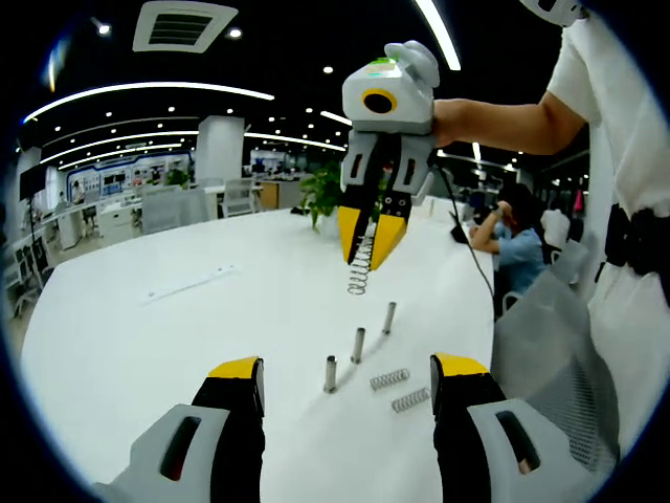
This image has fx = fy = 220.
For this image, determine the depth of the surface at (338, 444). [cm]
Around 16.7 centimetres
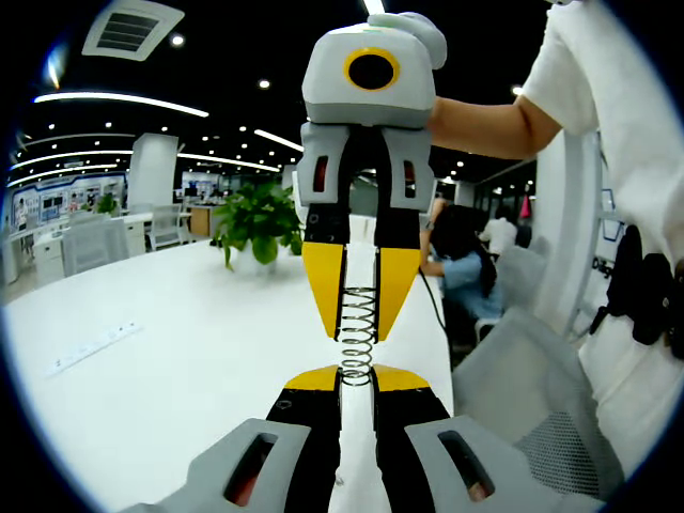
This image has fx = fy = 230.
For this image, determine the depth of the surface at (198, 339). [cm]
Around 33.5 centimetres
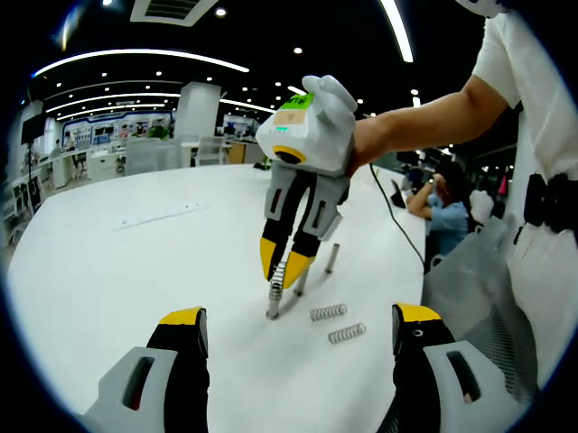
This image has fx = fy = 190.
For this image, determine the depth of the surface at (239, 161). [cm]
Around 452.2 centimetres
